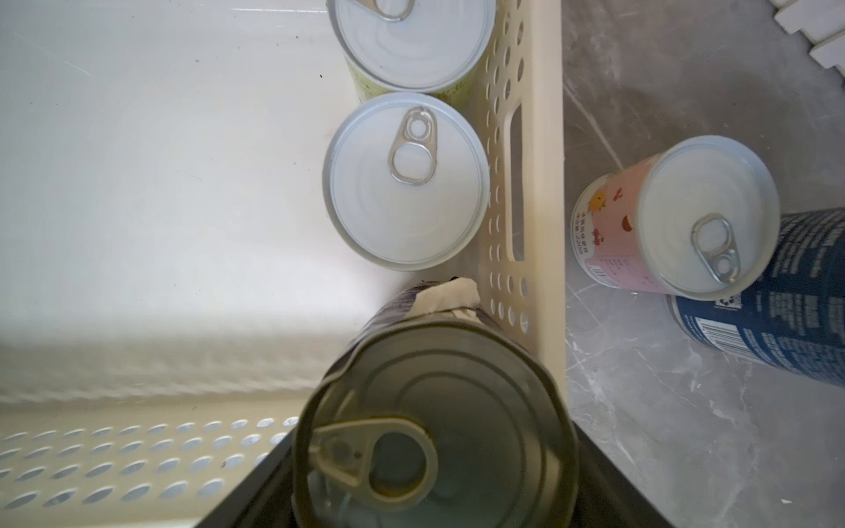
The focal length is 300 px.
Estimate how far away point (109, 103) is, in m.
0.182
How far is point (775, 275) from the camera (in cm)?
14.5
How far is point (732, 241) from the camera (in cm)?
14.8
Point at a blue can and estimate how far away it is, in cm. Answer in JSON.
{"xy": [779, 325], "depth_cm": 14.4}
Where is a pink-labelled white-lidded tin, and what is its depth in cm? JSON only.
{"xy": [673, 226], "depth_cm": 14.6}
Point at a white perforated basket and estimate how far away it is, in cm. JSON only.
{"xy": [189, 294], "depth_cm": 18.9}
